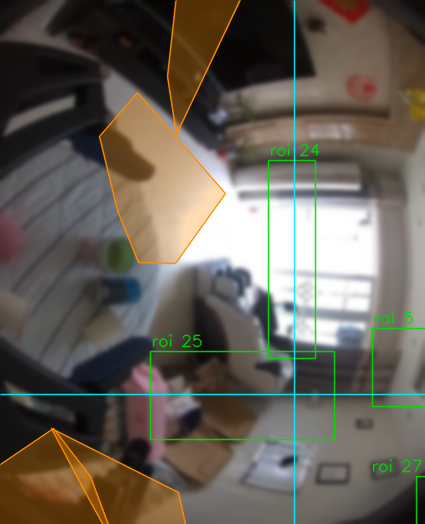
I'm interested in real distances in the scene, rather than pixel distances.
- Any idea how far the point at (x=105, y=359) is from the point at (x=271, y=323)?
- 2.33 m or so.
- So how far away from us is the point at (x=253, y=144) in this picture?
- Looks like 2.15 m.
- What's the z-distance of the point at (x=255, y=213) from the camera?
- 3.37 m.
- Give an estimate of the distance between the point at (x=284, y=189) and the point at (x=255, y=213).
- My estimate is 0.88 m.
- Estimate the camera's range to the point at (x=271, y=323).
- Maybe 2.17 m.
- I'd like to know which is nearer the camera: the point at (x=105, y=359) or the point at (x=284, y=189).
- the point at (x=105, y=359)
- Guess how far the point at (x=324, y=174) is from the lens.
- 2.06 m or so.
